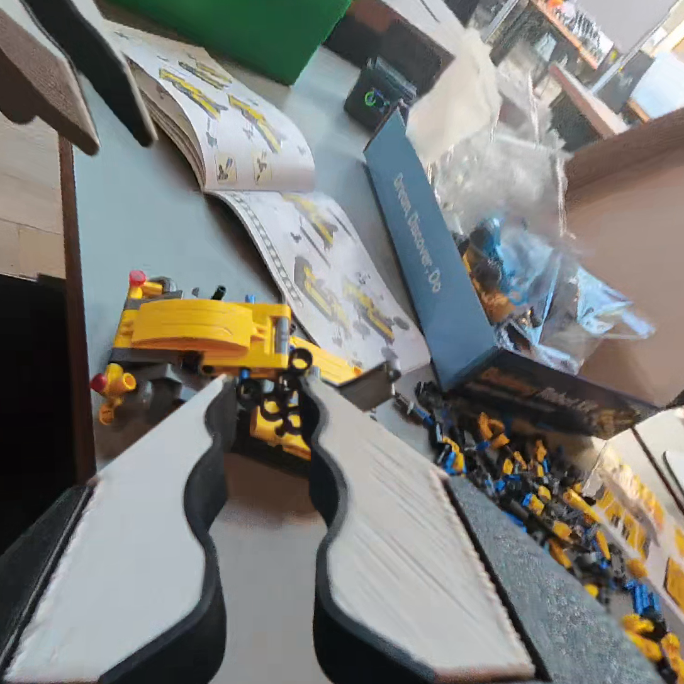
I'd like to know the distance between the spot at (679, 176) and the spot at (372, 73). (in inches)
14.2
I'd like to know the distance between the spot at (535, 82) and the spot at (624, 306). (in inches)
195.2
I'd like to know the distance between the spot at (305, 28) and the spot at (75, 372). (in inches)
18.1
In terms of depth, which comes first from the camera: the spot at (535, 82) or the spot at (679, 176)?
spot at (679, 176)
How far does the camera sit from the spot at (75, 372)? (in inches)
9.1
